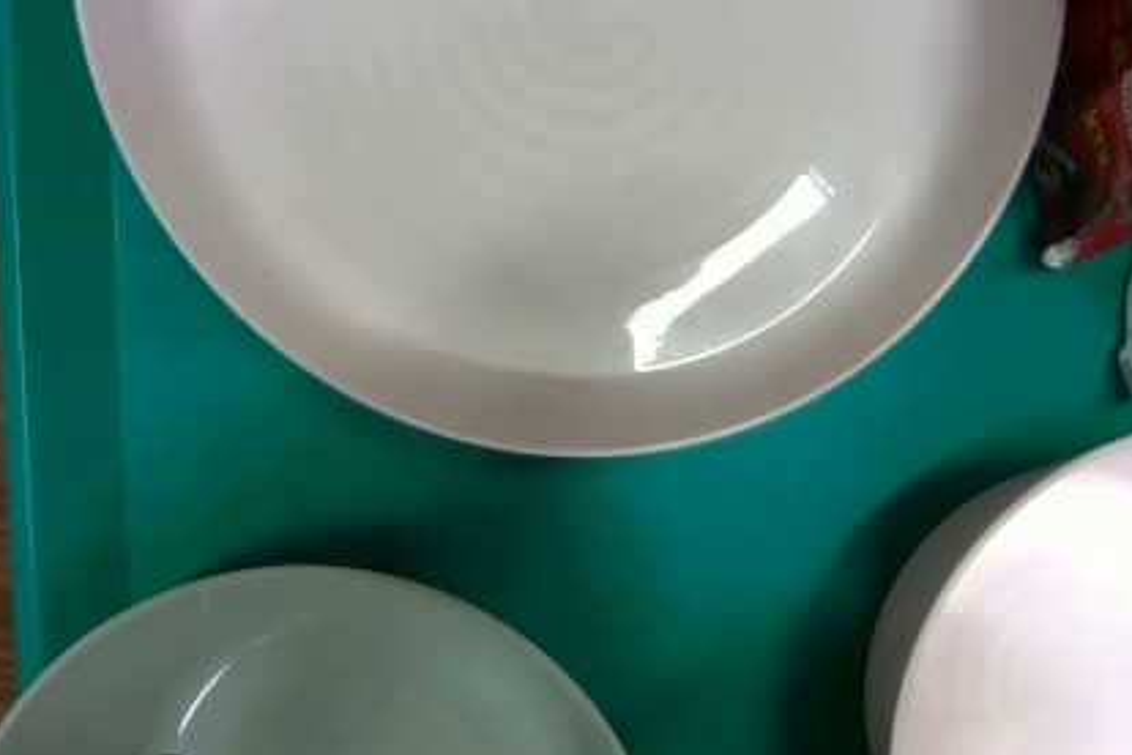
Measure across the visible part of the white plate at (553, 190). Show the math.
Actual size ~ 15.7 cm
Opposite edges: (165, 228), (991, 228)
Size in pixels = 991 - 165 = 826 px
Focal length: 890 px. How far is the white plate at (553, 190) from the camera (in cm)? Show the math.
Depth = focal length * actual size / size in pixels = 890 * 15.7 / 826 = 16.9 cm
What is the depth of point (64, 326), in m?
0.175
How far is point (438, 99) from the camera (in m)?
0.182
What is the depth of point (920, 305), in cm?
17.4
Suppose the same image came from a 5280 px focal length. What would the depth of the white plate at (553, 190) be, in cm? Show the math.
Depth = focal length * actual size / size in pixels = 5280 * 15.7 / 826 = 100.4 cm
